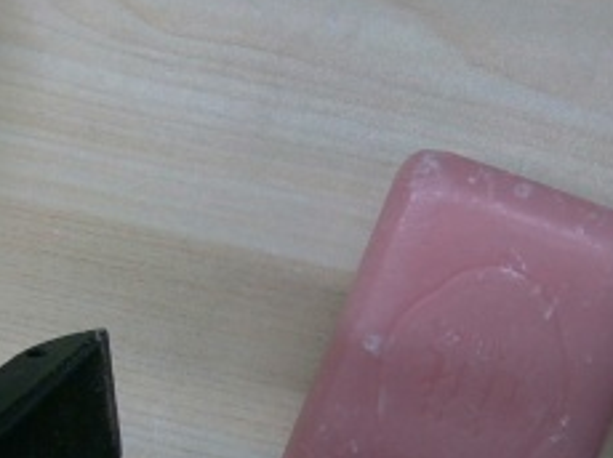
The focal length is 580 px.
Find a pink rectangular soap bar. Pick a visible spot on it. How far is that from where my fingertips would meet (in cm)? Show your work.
Where the fingertips would meet: at (391, 344), depth ≈ 11.2 cm
Pink rectangular soap bar: at (475, 384), depth ≈ 10.2 cm
Forward = object depth − fingertip depth = 10.2 − 11.2 = -1.0 cm
Right of the fingertips ≈ 1.4 cm
Down from the fingertips ≈ 0.6 cm
Distance = √(forward² + right² + down²) = √((-1.0)² + 1.4² + 0.6²) = 1.8 cm
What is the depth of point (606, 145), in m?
0.131
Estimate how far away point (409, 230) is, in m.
0.107
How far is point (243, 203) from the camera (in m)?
0.142
